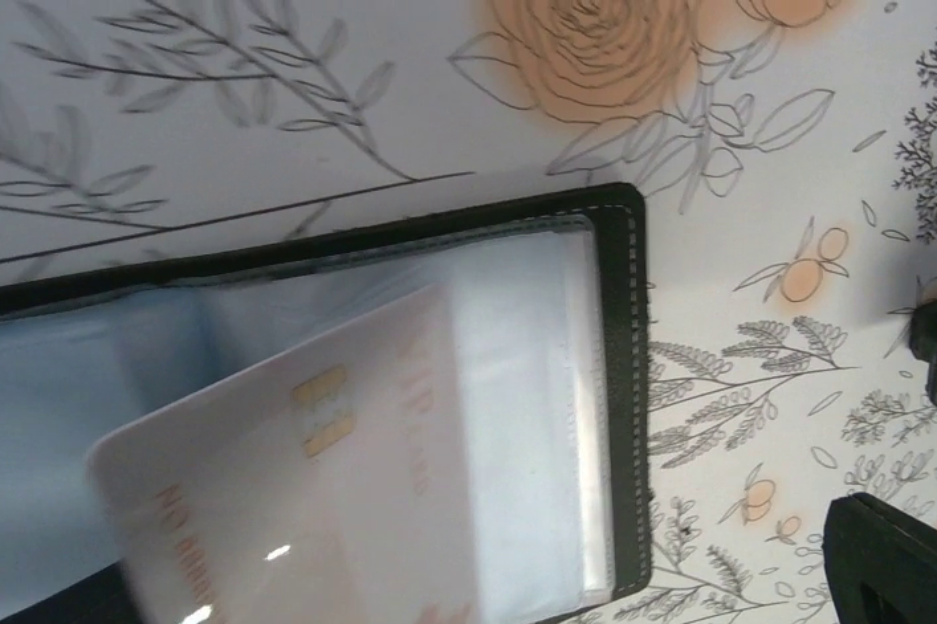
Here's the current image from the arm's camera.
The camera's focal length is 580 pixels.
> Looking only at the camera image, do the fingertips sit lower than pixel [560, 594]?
No.
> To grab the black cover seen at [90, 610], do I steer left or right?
Left for the black cover seen at [90, 610].
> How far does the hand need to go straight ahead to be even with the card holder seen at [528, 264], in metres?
Looks like 0.030 meters.
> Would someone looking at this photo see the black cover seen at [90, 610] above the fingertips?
No.
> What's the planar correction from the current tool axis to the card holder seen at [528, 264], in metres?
The alignment correction needed for the card holder seen at [528, 264] in gripper coordinates is 0.006 meters to the left and 0.035 meters up.
